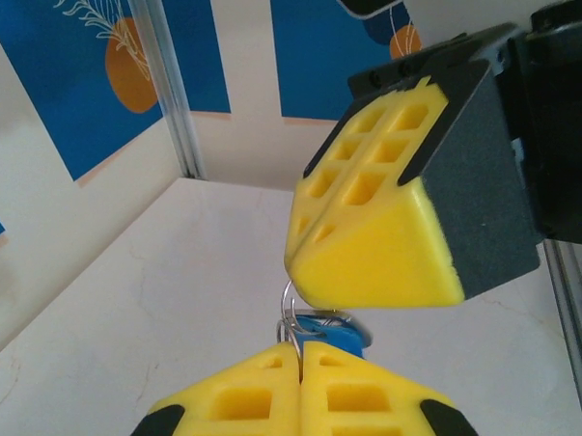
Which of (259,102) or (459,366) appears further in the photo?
(259,102)

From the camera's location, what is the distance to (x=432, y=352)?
45.4cm

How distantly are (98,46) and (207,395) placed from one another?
0.70 m

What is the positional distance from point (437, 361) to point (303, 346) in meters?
0.42

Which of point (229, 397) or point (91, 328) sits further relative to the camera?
point (91, 328)

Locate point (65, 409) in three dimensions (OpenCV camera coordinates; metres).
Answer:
(-0.265, 0.225, 0.444)

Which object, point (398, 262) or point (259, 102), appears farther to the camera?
point (259, 102)

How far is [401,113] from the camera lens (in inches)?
4.04

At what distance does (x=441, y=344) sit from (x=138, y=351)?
38.8 cm

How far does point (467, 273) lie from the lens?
0.09 metres

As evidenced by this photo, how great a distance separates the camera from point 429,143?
8.4 cm

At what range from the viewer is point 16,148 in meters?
0.52

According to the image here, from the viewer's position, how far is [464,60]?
0.315 ft

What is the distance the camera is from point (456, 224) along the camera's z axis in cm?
8.5

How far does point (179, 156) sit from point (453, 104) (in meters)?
0.83

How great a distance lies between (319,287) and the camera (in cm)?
9.5

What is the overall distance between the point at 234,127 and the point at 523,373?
25.56 inches

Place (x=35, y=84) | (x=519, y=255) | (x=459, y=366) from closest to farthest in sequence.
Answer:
(x=519, y=255) < (x=459, y=366) < (x=35, y=84)

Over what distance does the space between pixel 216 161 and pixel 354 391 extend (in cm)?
83.2

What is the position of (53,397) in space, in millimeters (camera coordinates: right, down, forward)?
(-286, 217, 456)

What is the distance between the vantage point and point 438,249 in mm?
84

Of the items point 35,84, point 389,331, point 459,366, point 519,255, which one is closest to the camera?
point 519,255

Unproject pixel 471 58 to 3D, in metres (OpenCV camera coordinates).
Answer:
(0.045, -0.040, 0.094)
